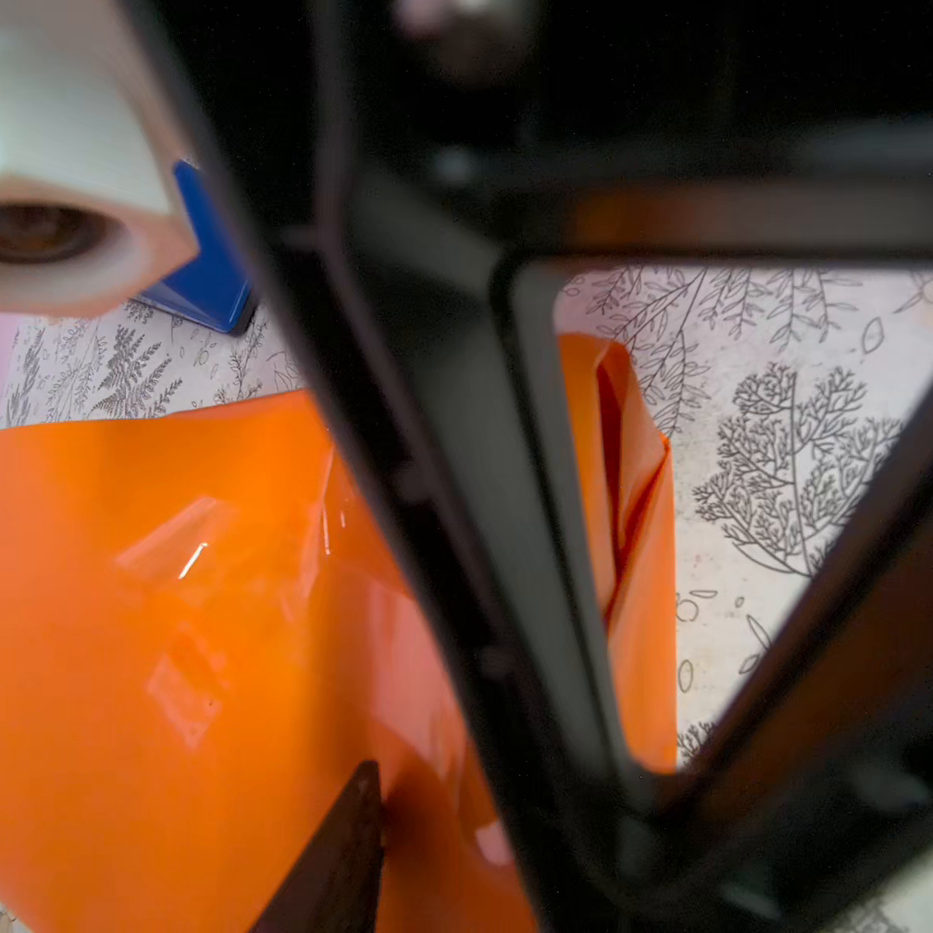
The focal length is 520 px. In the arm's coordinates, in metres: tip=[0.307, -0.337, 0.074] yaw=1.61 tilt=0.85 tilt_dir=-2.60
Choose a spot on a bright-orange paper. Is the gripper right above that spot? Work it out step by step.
Bright-orange paper: pixel (180, 649)
Going straight down, the gripper lands at: (488, 791)
Gap right in the picture ~ -0.069 m
Gap up in the picture ~ 0.023 m
Picture right, in the arm's axes = (cos(yaw), sin(yaw)) = (cos(1.61), sin(1.61)) = (-0.039, 0.999)
Picture up, in the arm's axes = (-sin(yaw), cos(yaw)) = (-0.999, -0.039)
Move = gap right * picture right + gap up * picture up = -0.069 * (-0.039, 0.999) + 0.023 * (-0.999, -0.039) = (-0.020, -0.070) m
Goal = tip + move = (0.307, -0.337) + (-0.020, -0.070) = (0.287, -0.407) m
Distance to move = sqrt((-0.020)**2 + (-0.070)**2) = 0.073 m
Lined up (within 0.02 m)? 0.073 >= 0.02, so no
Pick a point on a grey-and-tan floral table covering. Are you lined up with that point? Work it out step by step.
Grey-and-tan floral table covering: pixel (787, 364)
Going straight down, the gripper lands at: (488, 791)
Gap right in the picture ~ 0.061 m
Gap up in the picture ~ 0.095 m
Picture right, in the arm's axes = (cos(yaw), sin(yaw)) = (cos(1.61), sin(1.61)) = (-0.039, 0.999)
Picture up, in the arm's axes = (-sin(yaw), cos(yaw)) = (-0.999, -0.039)
Move = gap right * picture right + gap up * picture up = 0.061 * (-0.039, 0.999) + 0.095 * (-0.999, -0.039) = (-0.097, 0.057) m
Goal = tip + move = (0.307, -0.337) + (-0.097, 0.057) = (0.210, -0.280) m
Distance to move = sqrt((-0.097)**2 + 0.057**2) = 0.113 m
Lined up (within 0.02 m)? 0.113 >= 0.02, so no
